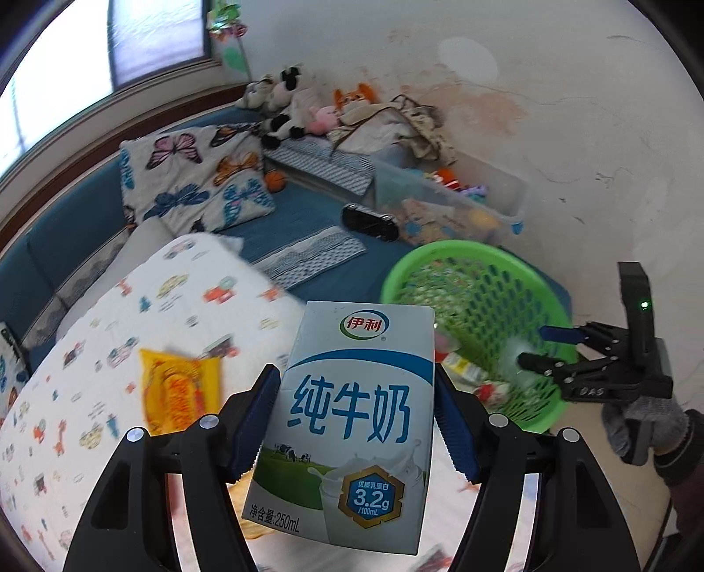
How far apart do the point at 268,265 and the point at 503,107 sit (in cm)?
86.8

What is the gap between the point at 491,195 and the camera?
2.519 feet

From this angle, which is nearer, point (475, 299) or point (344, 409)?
point (344, 409)

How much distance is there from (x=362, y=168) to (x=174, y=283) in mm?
706

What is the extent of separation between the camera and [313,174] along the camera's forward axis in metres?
0.936

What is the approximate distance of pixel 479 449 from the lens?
0.066 meters

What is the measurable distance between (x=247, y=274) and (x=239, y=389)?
14.6 centimetres

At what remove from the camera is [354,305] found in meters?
0.130

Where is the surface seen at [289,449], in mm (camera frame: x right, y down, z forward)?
(-22, 53, 84)

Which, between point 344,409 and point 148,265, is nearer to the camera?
point 344,409

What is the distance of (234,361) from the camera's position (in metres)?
0.248

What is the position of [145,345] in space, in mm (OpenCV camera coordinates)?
(-242, 54, 248)

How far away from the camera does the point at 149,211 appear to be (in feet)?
2.348

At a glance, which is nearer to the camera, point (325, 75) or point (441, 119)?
point (441, 119)

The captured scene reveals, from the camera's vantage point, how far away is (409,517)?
0.064m

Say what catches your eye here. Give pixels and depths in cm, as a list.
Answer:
- round green perforated plastic basket (524, 282): 34.1 cm
- cartoon-print quilted bedspread (145, 308): 27.9 cm

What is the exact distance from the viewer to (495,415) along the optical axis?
7.5cm

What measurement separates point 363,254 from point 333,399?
0.704m
